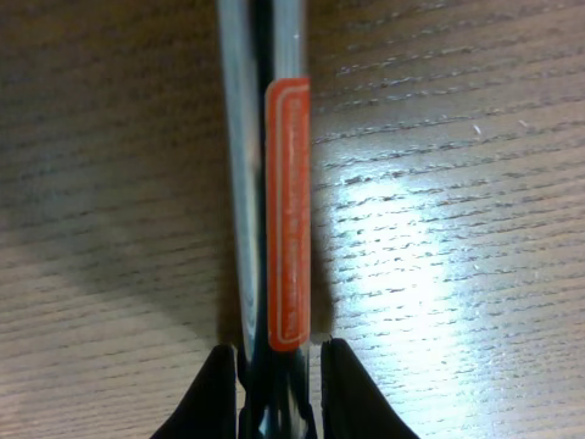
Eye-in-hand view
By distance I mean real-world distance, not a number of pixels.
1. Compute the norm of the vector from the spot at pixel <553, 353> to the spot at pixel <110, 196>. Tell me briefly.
Roughly 0.121 m.
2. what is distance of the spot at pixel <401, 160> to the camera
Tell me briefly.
0.074 m from the camera.
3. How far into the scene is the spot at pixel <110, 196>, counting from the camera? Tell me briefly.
Roughly 0.076 m from the viewpoint.
